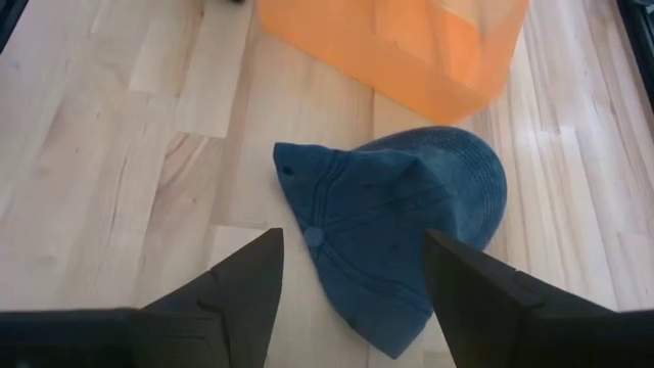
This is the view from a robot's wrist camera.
distance from fingertips to the hat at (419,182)	15.7 centimetres
